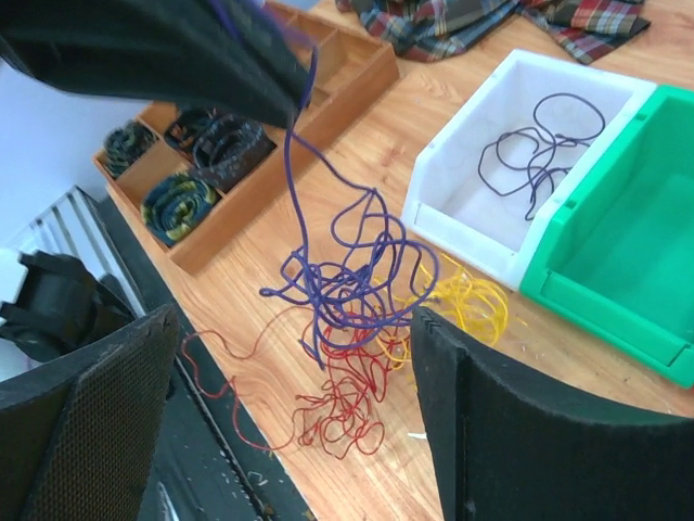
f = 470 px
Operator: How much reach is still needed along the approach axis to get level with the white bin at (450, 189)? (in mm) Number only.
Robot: 255
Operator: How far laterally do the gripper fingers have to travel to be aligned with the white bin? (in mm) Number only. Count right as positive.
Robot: 135
